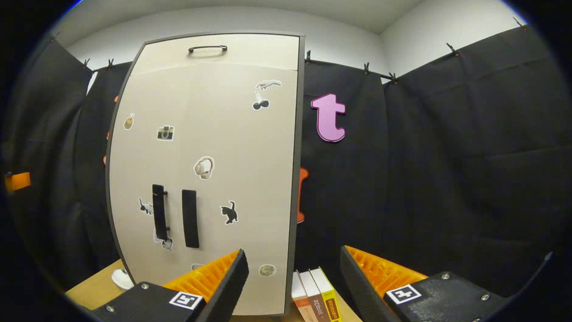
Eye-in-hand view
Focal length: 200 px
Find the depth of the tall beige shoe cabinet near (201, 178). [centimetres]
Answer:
42.2 centimetres from the camera.
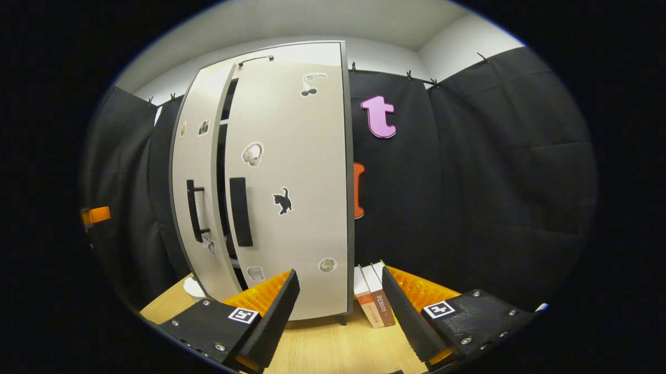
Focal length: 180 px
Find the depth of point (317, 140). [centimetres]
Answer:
37.9 centimetres from the camera.
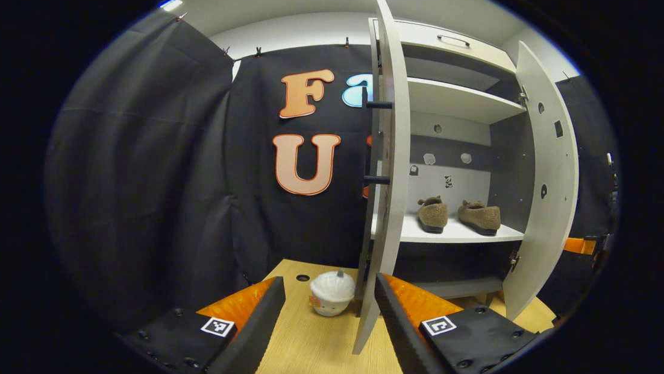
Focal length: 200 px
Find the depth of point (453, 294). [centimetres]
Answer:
43.9 centimetres from the camera.
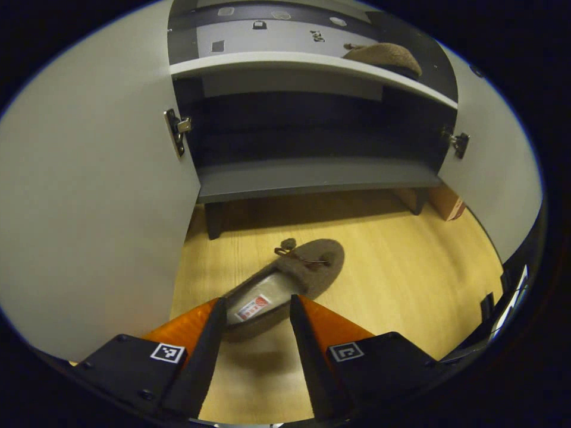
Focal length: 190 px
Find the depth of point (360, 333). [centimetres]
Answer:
7.4 centimetres from the camera.
